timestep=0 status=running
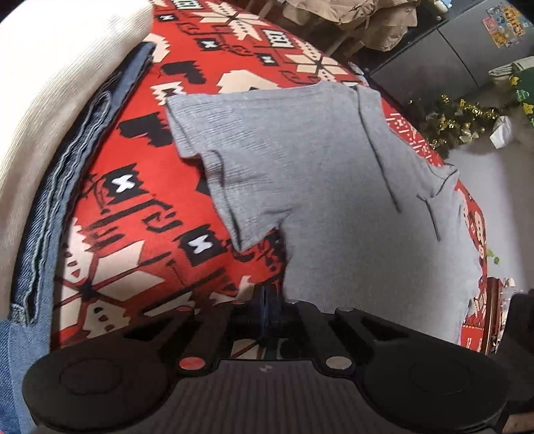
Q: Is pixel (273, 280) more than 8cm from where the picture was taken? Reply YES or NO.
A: YES
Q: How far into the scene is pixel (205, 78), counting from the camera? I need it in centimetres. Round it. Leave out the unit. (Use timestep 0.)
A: 19
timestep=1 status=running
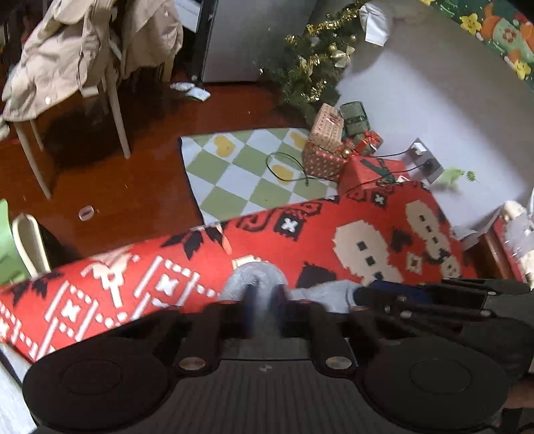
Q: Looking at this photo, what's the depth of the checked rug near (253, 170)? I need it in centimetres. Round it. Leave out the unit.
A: 92
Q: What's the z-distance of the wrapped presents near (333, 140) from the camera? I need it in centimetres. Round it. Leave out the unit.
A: 85
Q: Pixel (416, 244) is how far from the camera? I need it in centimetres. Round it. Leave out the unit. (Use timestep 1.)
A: 26
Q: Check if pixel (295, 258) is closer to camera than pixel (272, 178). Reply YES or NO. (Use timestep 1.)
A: YES
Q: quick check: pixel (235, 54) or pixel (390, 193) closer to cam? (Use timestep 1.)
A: pixel (390, 193)
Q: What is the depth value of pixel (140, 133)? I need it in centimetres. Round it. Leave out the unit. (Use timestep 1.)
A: 89
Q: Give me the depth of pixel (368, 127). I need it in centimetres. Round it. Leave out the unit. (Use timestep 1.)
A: 95
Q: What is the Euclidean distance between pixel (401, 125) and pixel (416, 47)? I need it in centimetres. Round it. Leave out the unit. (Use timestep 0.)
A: 126
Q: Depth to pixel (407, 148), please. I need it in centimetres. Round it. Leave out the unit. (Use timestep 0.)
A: 30
